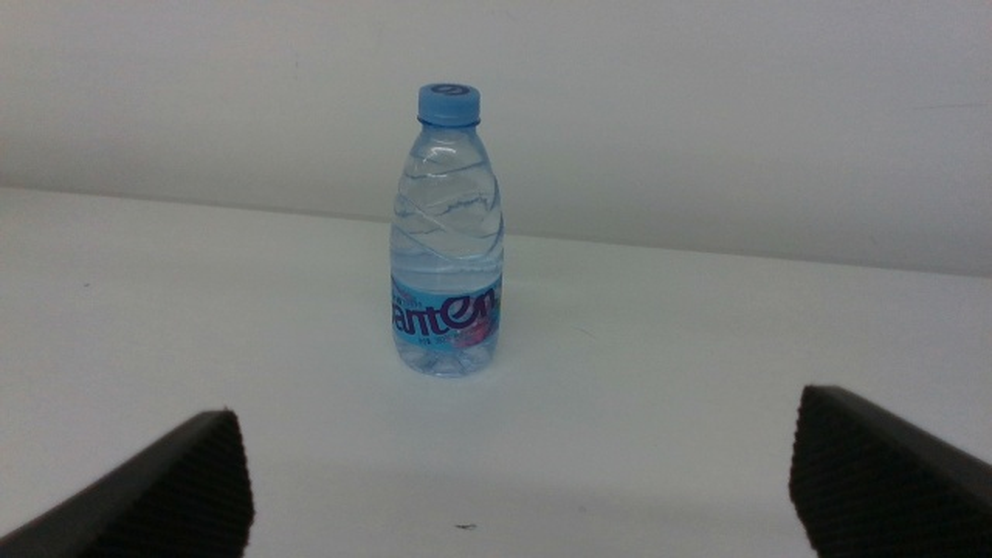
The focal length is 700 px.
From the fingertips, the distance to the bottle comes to 0.247 m.
